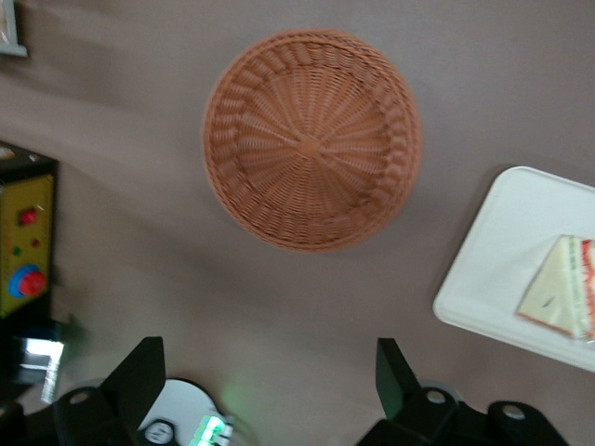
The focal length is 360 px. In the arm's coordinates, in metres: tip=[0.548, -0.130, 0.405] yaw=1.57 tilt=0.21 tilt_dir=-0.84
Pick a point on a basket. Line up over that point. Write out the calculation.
Basket: pixel (312, 139)
Where the gripper would land: (330, 184)
Error right in the picture ≈ -0.026 m
Error up in the picture ≈ 0.064 m
Picture right, in the arm's axes = (cos(yaw), sin(yaw)) = (cos(1.57), sin(1.57)) = (0.001, 1.000)
Picture up, in the arm's axes = (-sin(yaw), cos(yaw)) = (-1.000, 0.001)
Move = error right · picture right + error up · picture up = -0.026 · (0.001, 1.000) + 0.064 · (-1.000, 0.001) = (-0.064, -0.026) m
Goal = tip + move = (0.548, -0.130) + (-0.064, -0.026) = (0.484, -0.156) m
Distance to move = √((-0.064)² + (-0.026)²) = 0.069 m
Already lined up (within 0.02 m)? 0.069 ≥ 0.02, so no
